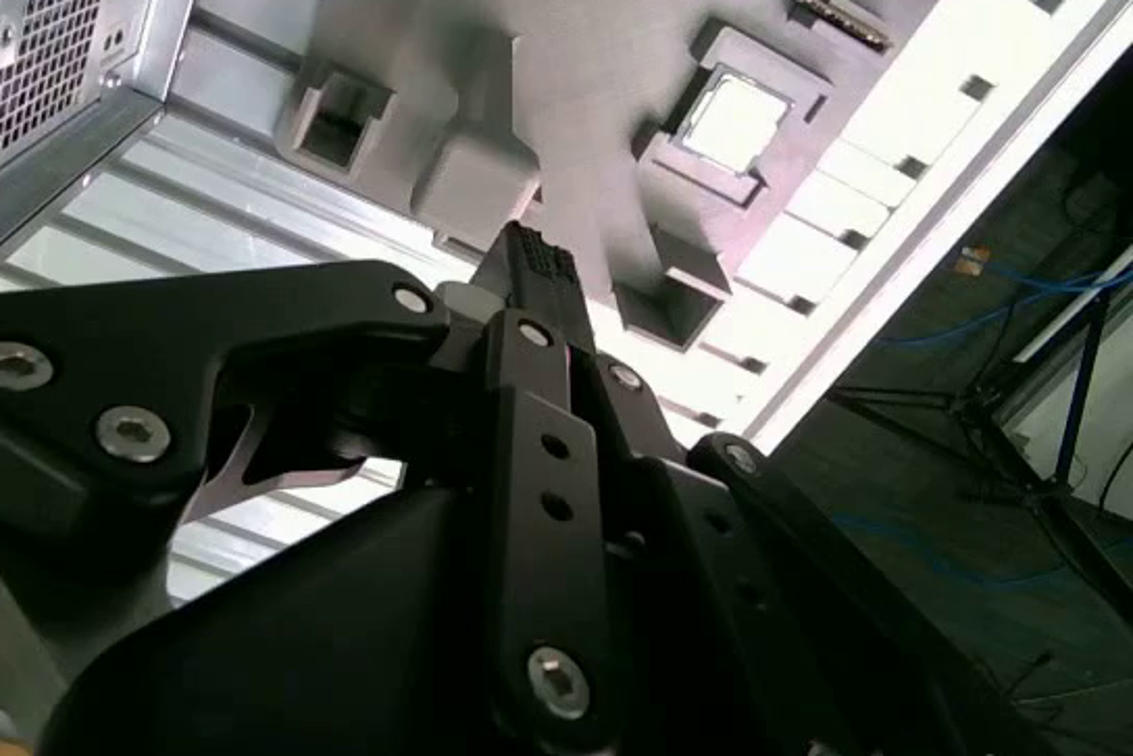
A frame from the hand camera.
> Let's figure out how wide the grey holder block at (330, 128) is. (in mm) No need to be exact.
approximately 35 millimeters
